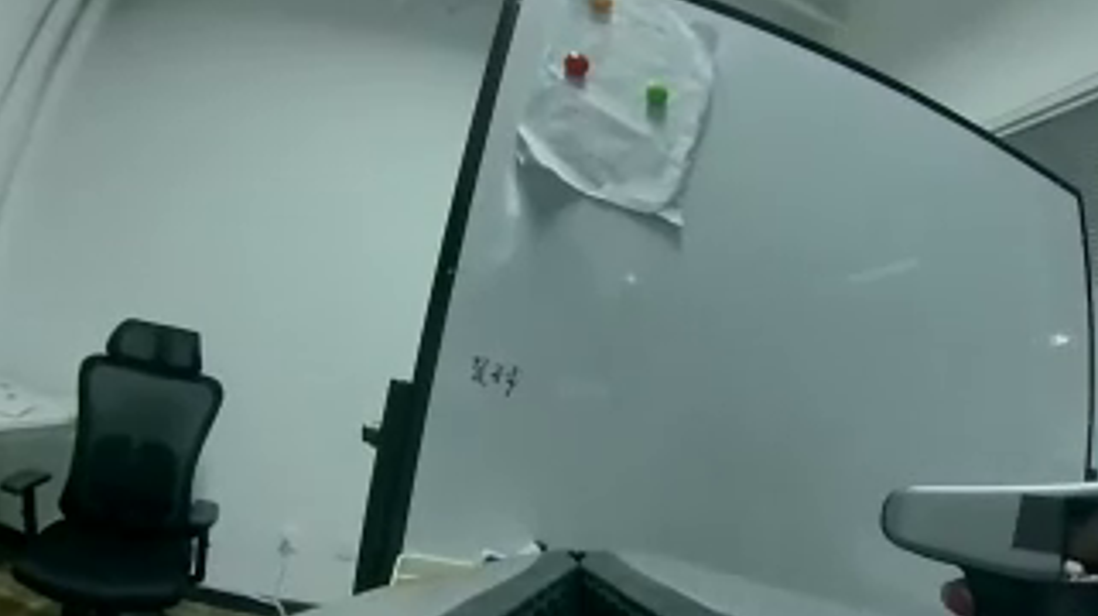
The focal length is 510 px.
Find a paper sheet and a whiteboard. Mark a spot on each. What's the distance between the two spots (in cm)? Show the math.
Paper sheet: pixel (593, 128), depth ≈ 57.0 cm
Whiteboard: pixel (856, 316), depth ≈ 63.0 cm
Offset in the image plane ≈ 41.0 cm
Depth offset = 63.0 - 57.0 = 6.0 cm
Distance = √(offset in the image plane² + depth offset²) = √(41.0² + 6.0²) = 41.4 cm
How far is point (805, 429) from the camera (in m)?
0.586
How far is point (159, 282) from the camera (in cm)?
179.9
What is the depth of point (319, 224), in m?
2.057
